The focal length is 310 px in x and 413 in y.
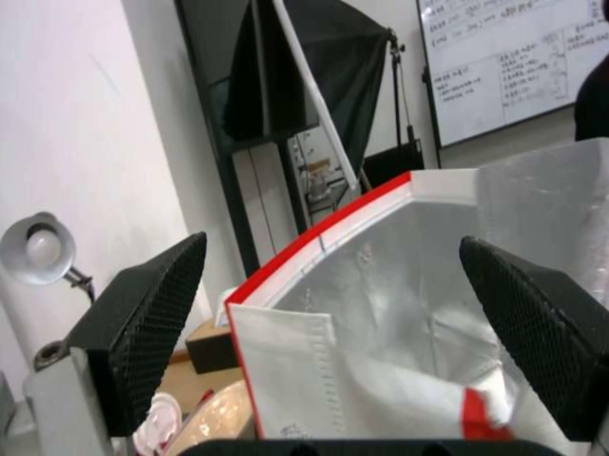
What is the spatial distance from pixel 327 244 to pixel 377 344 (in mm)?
130

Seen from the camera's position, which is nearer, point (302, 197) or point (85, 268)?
point (85, 268)

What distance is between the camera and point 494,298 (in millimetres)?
102

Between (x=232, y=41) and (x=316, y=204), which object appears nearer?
(x=232, y=41)

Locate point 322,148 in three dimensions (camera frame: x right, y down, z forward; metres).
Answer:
(0.136, -0.526, 2.671)

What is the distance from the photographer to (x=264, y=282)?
28.9 centimetres

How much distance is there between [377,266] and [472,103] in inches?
87.02

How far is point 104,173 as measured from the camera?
0.918 metres

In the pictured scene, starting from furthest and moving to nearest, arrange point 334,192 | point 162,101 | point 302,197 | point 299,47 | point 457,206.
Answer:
point 334,192, point 302,197, point 299,47, point 162,101, point 457,206

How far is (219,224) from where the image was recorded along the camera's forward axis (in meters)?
0.987

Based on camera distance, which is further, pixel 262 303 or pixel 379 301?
pixel 379 301

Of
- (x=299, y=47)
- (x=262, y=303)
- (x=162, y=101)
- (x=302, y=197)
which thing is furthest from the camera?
(x=302, y=197)

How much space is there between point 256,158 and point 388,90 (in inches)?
62.58

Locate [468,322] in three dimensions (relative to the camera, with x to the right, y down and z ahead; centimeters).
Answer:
(21.3, 9.2, 40.4)

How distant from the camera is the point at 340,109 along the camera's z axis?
1.203 metres

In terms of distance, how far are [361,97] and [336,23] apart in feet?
0.776

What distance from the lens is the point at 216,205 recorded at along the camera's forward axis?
0.984 meters

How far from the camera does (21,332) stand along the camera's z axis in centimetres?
117.9

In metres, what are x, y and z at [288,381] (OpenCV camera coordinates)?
(-0.013, 0.081, 0.218)

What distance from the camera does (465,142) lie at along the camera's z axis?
8.111 ft

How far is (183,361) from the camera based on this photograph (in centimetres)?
92.2

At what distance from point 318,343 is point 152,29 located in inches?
36.93

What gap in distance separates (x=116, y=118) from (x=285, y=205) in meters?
0.713
